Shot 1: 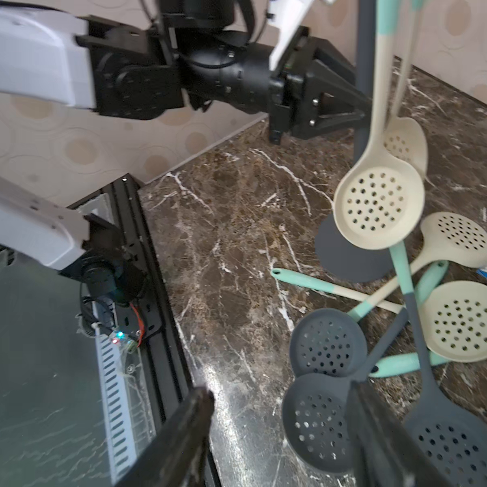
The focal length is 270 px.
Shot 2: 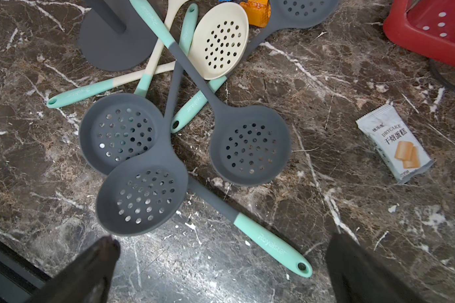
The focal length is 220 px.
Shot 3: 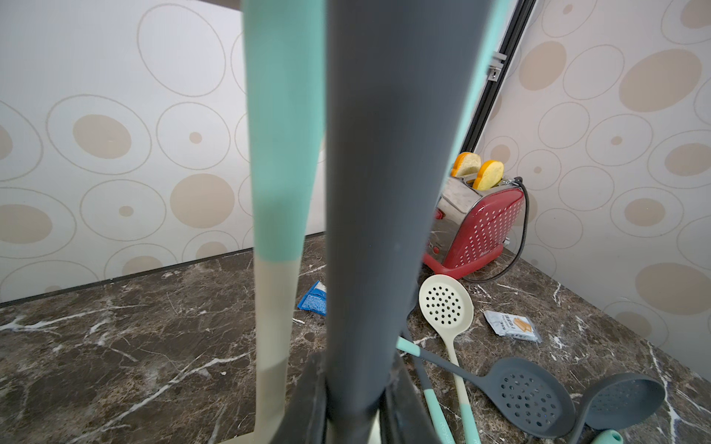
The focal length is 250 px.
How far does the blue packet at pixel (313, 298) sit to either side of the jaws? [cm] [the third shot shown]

6.7cm left

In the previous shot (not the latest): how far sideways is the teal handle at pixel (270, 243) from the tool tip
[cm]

5.3cm right

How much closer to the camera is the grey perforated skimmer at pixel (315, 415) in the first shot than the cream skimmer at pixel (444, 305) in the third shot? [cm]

15.3cm

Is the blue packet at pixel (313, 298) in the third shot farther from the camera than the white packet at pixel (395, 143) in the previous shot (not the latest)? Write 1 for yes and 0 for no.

1

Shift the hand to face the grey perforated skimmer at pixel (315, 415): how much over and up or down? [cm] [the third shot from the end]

3.9cm right, then 22.5cm down

